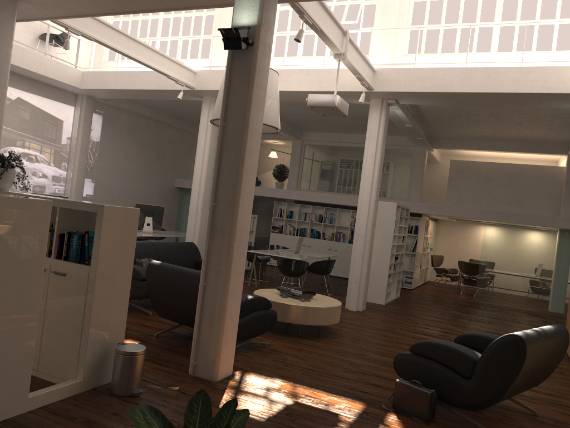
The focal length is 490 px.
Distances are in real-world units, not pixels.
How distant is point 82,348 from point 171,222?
15884 mm

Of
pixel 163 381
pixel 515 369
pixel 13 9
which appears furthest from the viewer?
pixel 13 9

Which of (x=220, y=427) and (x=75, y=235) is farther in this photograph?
(x=75, y=235)

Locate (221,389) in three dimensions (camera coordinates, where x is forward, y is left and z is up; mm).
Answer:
(5570, 719, -1975)

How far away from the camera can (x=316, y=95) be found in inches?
343

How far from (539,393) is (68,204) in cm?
659

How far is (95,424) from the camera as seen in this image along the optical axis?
435 cm

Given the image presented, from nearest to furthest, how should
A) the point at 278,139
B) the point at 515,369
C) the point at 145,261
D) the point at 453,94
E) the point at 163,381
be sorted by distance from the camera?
the point at 515,369 → the point at 163,381 → the point at 145,261 → the point at 453,94 → the point at 278,139

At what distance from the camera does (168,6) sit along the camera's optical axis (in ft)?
24.9

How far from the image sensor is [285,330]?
8751 mm

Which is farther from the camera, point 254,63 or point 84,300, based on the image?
point 254,63

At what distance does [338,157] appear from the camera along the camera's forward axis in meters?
18.8

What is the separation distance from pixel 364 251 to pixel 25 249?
332 inches

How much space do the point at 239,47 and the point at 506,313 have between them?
11.9 m

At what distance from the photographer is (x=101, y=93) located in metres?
14.9

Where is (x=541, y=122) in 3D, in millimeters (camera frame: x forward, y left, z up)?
(13302, -6907, 2452)

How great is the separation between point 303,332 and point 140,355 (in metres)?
4.13

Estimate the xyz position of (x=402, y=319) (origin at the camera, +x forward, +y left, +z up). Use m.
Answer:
(11.20, -2.66, -2.39)

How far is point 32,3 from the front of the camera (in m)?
8.18

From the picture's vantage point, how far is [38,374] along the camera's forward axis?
5.27m

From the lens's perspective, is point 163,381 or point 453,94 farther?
point 453,94

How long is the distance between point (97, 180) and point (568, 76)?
13.9 meters

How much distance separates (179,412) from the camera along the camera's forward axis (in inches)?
190
